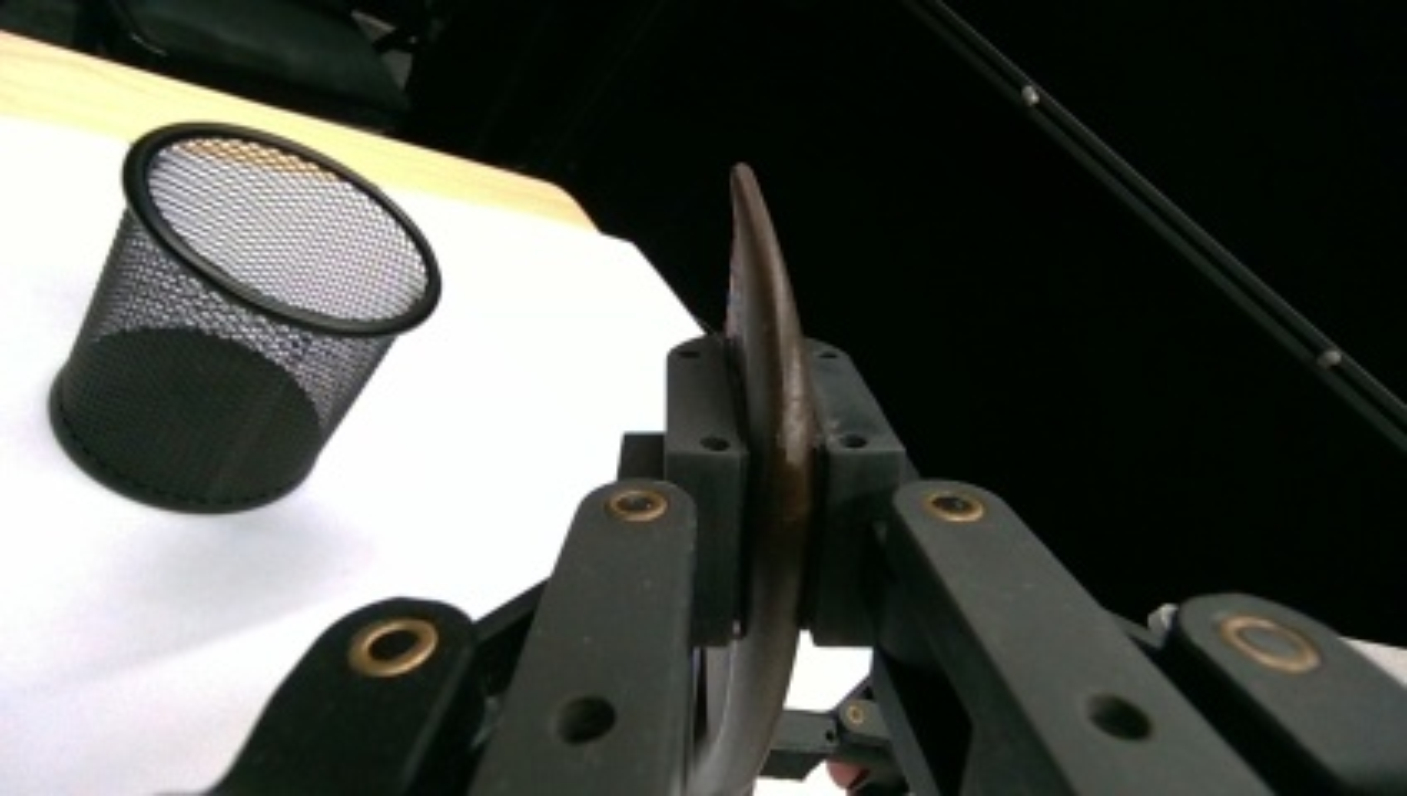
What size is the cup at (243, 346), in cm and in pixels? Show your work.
True span ≈ 12.8 cm
Endpoints: (192, 509), (307, 149)
Span in the image = √((307 - 192)² + (509 - 149)²) = 378 px
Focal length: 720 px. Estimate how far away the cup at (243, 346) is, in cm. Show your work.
Depth = focal length × true span / span in the image = 720 × 12.8 / 378 = 24.4 cm
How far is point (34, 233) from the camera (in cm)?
27.1
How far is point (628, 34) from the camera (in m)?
1.328
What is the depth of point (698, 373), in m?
0.110
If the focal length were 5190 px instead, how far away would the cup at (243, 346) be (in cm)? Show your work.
Depth = focal length × true span / span in the image = 5190 × 12.8 / 378 = 175.7 cm
